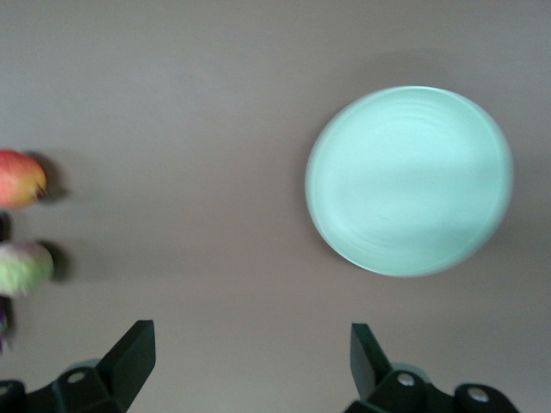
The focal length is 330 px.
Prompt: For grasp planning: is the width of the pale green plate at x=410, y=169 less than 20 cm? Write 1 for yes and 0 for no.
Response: 0

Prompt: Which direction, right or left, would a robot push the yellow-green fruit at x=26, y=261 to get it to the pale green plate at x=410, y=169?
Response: Right.

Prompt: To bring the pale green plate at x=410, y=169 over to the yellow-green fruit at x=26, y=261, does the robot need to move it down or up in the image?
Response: Down.

